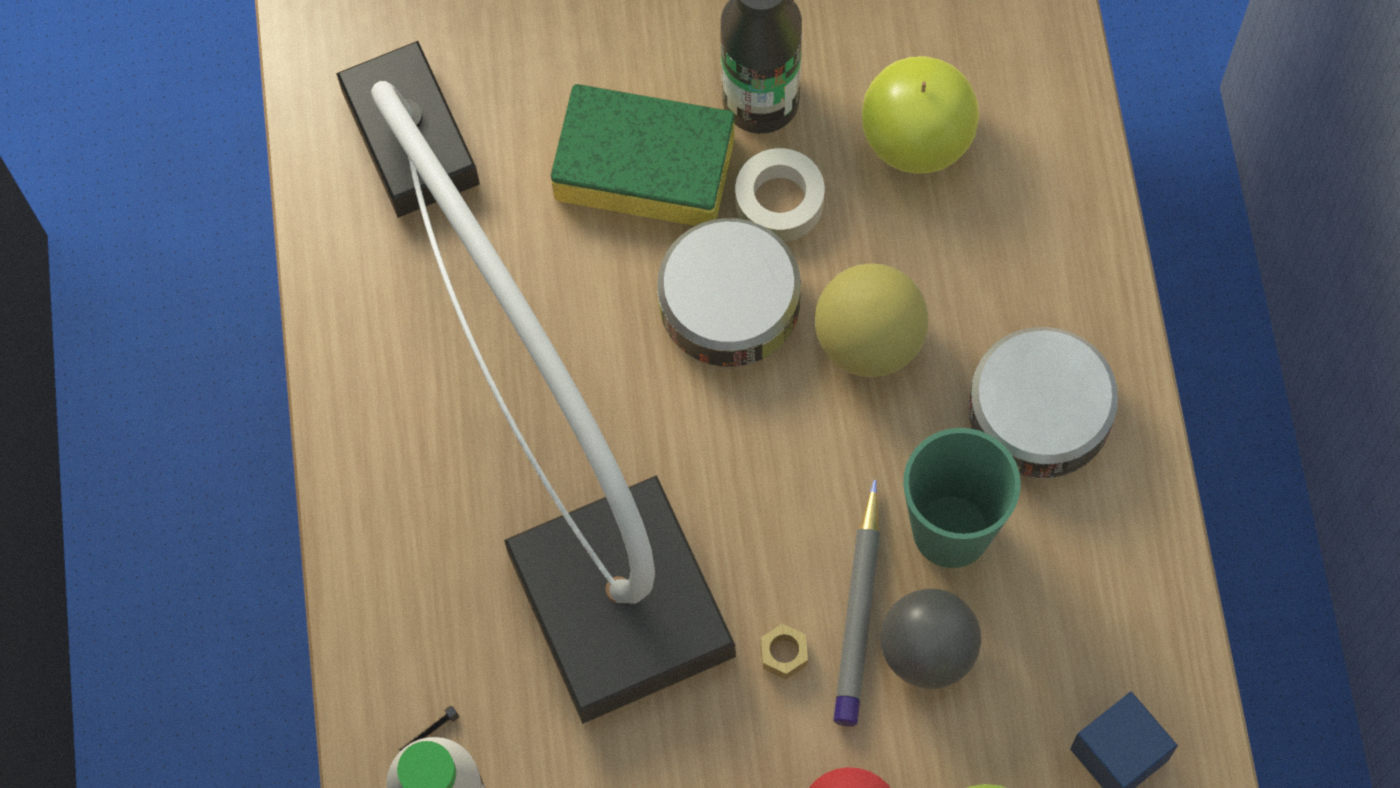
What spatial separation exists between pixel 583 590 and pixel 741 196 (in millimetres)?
267

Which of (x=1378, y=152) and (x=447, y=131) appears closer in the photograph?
(x=447, y=131)

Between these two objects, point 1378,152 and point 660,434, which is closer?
point 660,434

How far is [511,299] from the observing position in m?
1.532

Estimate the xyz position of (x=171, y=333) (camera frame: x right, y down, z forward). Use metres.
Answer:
(-0.447, -0.051, 2.359)

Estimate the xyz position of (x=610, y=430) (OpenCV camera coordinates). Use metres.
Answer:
(-0.053, 0.022, 1.653)

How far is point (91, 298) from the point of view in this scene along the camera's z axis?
237.2 centimetres

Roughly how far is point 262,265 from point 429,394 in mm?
756

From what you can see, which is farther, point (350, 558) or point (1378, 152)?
point (1378, 152)

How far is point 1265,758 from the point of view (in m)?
2.215

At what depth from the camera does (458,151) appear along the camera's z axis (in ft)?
5.530

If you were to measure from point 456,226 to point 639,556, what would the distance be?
0.691ft

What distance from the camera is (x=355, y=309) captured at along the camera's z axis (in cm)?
168.3

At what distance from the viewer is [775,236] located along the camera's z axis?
165.8 cm

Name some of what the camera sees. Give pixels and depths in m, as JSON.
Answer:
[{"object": "nut", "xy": [791, 637], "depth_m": 1.595}, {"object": "can", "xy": [1045, 400], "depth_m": 1.617}]

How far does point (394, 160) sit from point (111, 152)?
80.7 cm

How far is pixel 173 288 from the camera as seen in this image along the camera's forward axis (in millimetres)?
2374

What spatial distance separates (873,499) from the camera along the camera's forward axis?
63.94 inches
